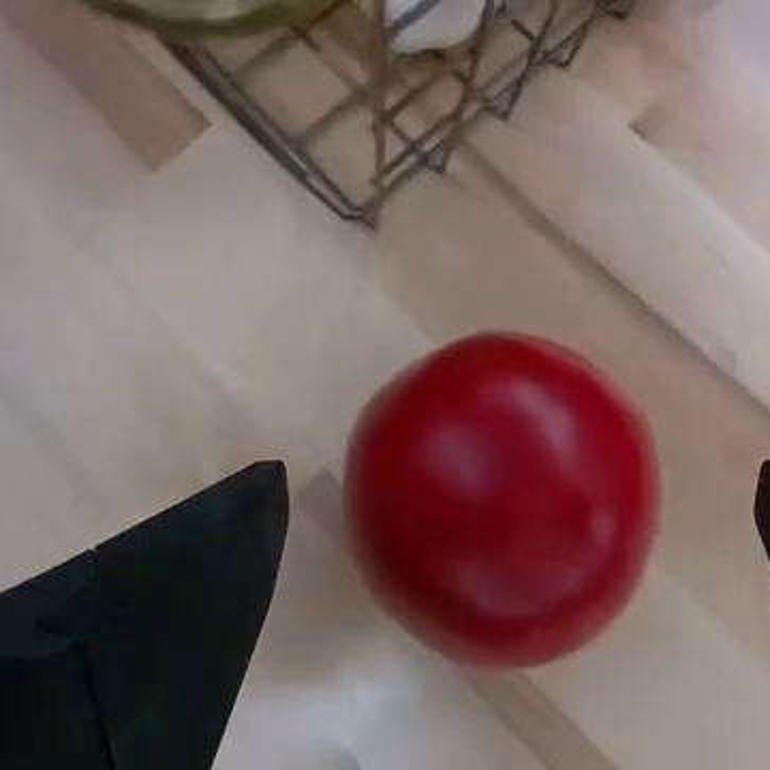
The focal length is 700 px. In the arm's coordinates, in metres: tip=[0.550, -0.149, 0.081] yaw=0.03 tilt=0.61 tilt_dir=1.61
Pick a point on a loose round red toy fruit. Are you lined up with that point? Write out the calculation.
Loose round red toy fruit: pixel (503, 497)
Where the gripper would land, going straight down: (531, 506)
Gap right in the picture ≈ -0.005 m
Gap up in the picture ≈ 0.001 m
Picture right, in the arm's axes = (cos(yaw), sin(yaw)) = (cos(0.03), sin(0.03)) = (1.000, 0.030)
Picture up, in the arm's axes = (-sin(yaw), cos(yaw)) = (-0.030, 1.000)
Move = gap right × picture right + gap up × picture up = -0.005 × (1.000, 0.030) + 0.001 × (-0.030, 1.000) = (-0.005, 0.001) m
Target = tip + move = (0.550, -0.149) + (-0.005, 0.001) = (0.545, -0.148) m
Distance to move = √((-0.005)² + 0.001²) = 0.005 m
Lined up (within 0.02 m)? 0.005 < 0.02, so yes
